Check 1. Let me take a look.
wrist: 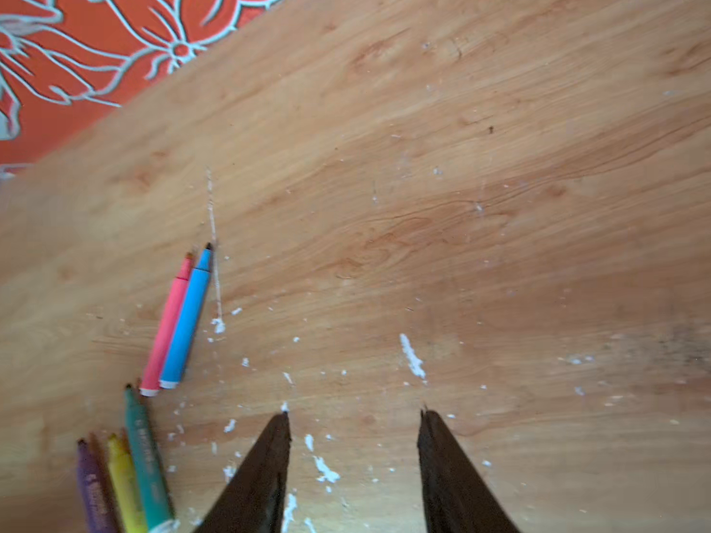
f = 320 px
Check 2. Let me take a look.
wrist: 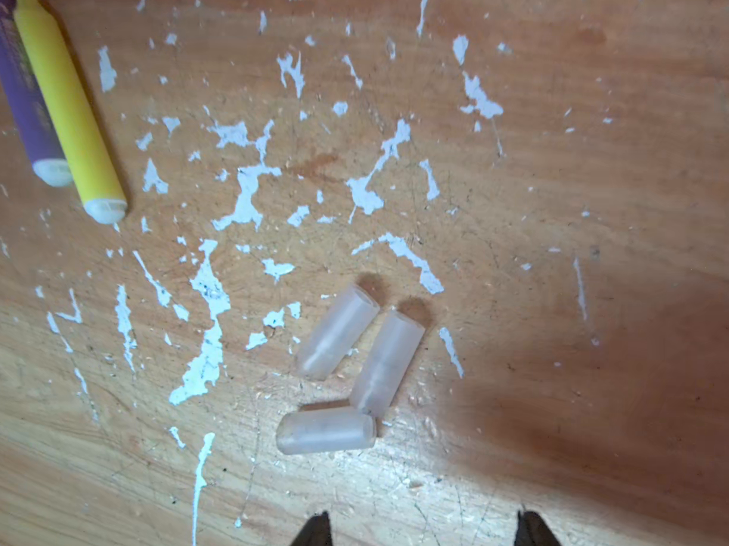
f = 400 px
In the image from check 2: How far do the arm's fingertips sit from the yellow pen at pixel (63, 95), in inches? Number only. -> 9.1
